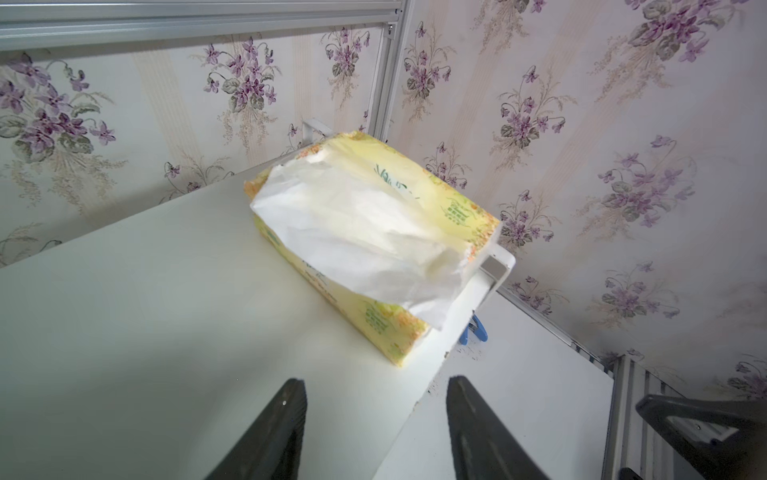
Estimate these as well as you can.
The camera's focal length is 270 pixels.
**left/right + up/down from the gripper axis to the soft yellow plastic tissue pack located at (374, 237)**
The gripper should go 0.002 m to the left and 0.030 m up.

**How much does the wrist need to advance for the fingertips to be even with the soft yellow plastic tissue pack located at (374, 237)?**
0.053 m more.

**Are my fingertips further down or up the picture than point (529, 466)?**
In the picture, the fingertips appear further up.

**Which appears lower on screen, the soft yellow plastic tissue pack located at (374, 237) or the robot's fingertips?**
In the photo, the robot's fingertips appear lower than the soft yellow plastic tissue pack located at (374, 237).

